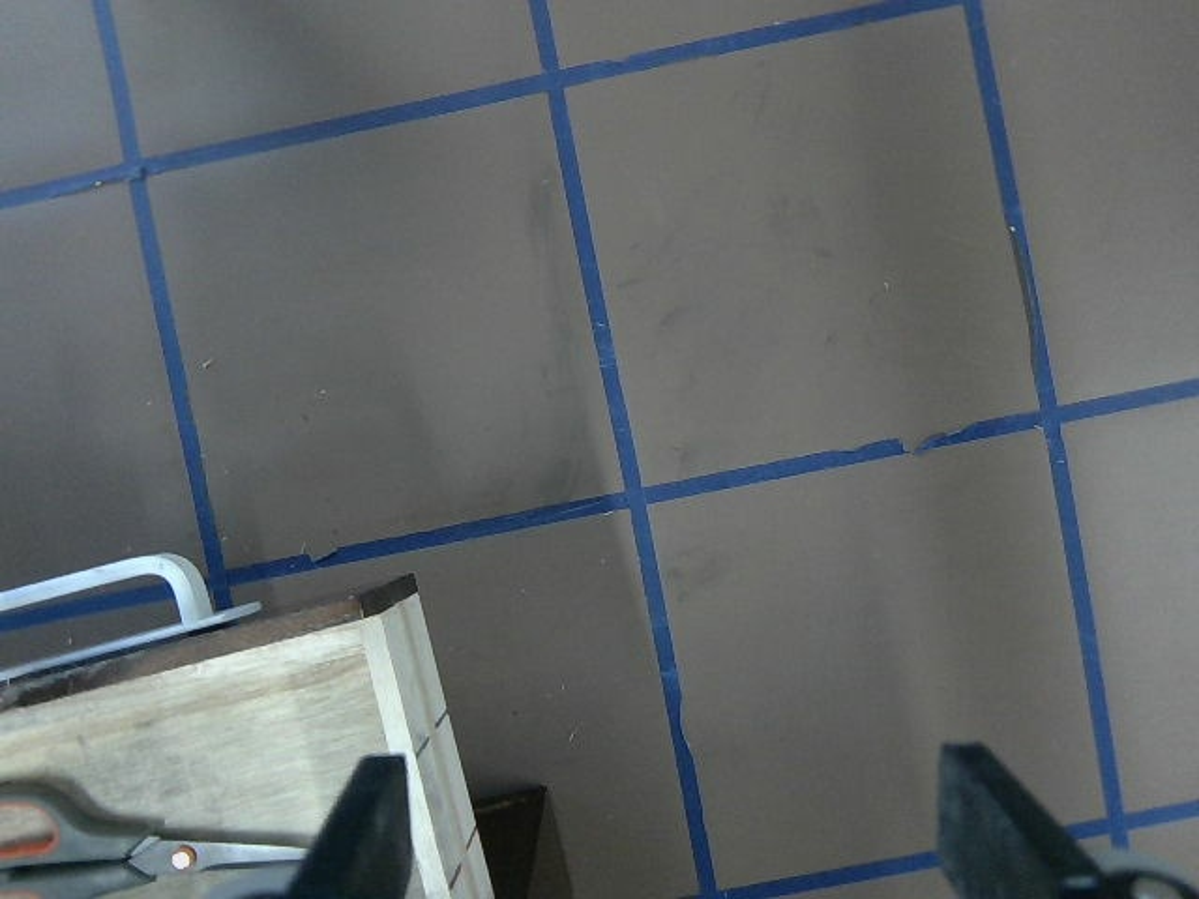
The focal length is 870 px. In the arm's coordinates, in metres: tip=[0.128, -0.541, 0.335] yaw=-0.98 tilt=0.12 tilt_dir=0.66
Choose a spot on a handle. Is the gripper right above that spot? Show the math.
Handle: pixel (77, 838)
Where the gripper would land: (636, 565)
Error right in the image ~ -0.243 m
Error up in the image ~ -0.098 m
Image right, in the arm's axes = (cos(yaw), sin(yaw)) = (cos(-0.98), sin(-0.98)) = (0.557, -0.830)
Image up, in the arm's axes = (-sin(yaw), cos(yaw)) = (0.830, 0.557)
Move = error right * image right + error up * image up = -0.243 * (0.557, -0.830) + (-0.098) * (0.830, 0.557) = (-0.217, 0.147) m
New position = tip + move = (0.128, -0.541) + (-0.217, 0.147) = (-0.089, -0.394) m
Distance to move = sqrt((-0.217)**2 + 0.147**2) = 0.262 m
Lined up (within 0.02 m)? 0.262 >= 0.02, so no
